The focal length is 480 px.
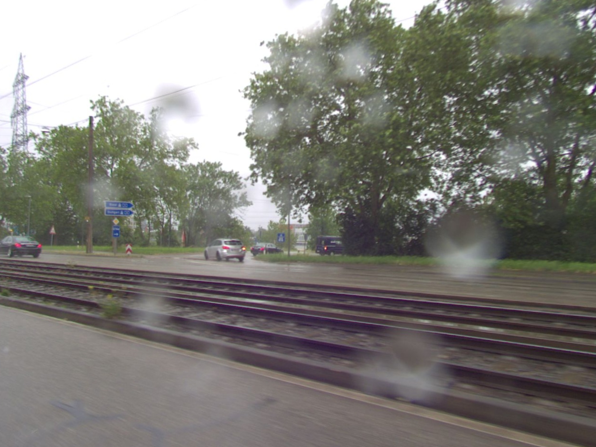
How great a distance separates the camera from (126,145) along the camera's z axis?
4437cm

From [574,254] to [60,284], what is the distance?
24053 millimetres

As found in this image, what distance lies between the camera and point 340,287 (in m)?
14.3

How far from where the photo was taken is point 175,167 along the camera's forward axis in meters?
50.2

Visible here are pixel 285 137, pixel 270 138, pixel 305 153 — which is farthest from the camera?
pixel 270 138

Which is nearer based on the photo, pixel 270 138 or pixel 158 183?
pixel 270 138

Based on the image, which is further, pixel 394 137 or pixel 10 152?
pixel 10 152

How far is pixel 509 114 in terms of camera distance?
877 inches

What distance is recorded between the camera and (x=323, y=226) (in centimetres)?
7696

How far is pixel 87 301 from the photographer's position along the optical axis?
36.1ft

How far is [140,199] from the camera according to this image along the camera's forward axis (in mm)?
41393

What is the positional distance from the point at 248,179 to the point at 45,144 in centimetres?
2774

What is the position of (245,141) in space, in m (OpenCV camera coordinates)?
(-3.71, -5.56, 33.12)

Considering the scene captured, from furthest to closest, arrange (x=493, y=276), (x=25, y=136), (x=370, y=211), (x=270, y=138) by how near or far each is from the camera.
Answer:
(x=25, y=136), (x=370, y=211), (x=270, y=138), (x=493, y=276)

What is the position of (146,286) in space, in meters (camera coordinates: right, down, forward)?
(-4.29, 1.74, 13.22)

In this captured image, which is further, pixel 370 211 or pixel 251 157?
pixel 370 211

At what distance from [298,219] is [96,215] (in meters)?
20.9

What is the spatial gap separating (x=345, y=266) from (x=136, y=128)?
30.8 m

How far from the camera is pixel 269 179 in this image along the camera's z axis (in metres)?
35.5

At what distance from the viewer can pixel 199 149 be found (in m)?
49.7

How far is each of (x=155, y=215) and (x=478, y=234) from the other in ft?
116

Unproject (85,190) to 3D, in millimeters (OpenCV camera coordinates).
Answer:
(-19434, -2938, 42369)

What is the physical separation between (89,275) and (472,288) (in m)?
13.5
